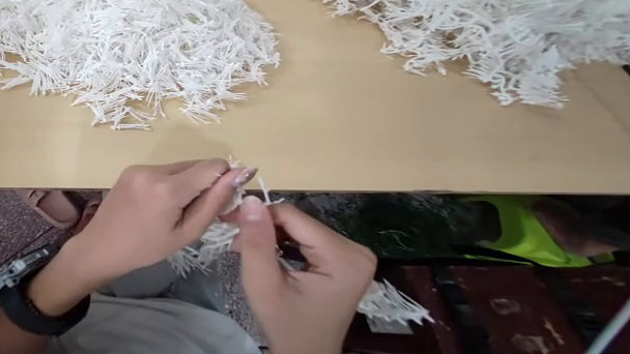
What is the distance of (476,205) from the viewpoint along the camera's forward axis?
67.75 inches

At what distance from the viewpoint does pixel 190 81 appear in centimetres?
26.2

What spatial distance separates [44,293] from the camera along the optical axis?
0.592 feet

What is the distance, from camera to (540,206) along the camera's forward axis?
5.119ft

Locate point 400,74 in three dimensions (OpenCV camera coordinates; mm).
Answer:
(91, -151, 434)

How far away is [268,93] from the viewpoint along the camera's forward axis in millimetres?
333

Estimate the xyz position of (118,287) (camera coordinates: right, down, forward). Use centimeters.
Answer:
(-18.9, 16.1, 33.3)

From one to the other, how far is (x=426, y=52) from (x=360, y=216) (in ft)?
3.143

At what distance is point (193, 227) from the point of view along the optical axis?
187 millimetres

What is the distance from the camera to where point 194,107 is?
272 mm

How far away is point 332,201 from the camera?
4.344 ft

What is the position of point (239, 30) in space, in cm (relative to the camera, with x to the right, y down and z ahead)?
(-5.6, -18.5, 30.5)

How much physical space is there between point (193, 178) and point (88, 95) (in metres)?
0.151

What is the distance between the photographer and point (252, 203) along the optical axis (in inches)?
7.48
